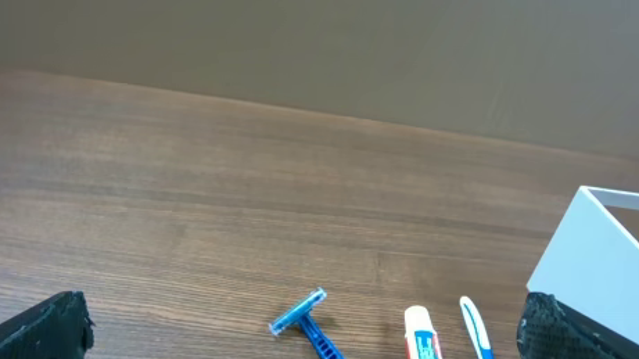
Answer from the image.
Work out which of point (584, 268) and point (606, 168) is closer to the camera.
point (584, 268)
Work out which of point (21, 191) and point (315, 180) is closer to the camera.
point (21, 191)
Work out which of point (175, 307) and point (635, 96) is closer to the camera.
point (175, 307)
